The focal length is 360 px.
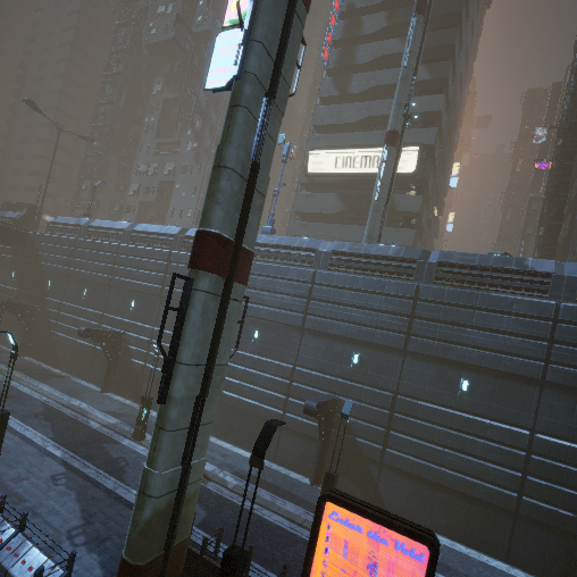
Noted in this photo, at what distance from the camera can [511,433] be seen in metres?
16.7

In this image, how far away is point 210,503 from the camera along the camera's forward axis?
14.9 m

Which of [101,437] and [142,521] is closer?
[142,521]

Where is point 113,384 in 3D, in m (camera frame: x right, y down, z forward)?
(-14.12, 7.76, 27.97)

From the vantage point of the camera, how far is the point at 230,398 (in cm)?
2309

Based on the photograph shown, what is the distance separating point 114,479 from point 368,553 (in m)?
11.1

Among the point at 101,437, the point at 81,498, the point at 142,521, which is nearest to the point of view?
the point at 142,521

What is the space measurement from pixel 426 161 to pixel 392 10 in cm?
1608

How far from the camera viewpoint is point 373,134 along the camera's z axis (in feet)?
116

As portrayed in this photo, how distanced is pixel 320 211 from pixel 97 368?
80.8ft

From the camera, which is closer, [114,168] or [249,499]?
[249,499]

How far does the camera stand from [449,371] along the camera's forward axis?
1844 cm

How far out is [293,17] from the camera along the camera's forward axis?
37.5 ft

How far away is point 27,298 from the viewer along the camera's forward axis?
34554 millimetres

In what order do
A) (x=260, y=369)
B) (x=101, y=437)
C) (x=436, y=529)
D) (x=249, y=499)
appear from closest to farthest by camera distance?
1. (x=249, y=499)
2. (x=436, y=529)
3. (x=101, y=437)
4. (x=260, y=369)

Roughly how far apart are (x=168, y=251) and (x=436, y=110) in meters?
25.8

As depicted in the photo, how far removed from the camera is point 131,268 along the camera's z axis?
96.0 ft

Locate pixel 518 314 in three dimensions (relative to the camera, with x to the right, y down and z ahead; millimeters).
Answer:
(10758, 1284, 17636)

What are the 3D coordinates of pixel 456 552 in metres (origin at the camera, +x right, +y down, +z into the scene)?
(7.43, 11.81, 15.79)

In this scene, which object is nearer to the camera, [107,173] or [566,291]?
[566,291]

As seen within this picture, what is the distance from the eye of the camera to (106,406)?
956 inches

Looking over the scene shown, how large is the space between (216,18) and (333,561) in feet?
188

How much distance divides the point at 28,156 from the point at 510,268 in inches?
3110
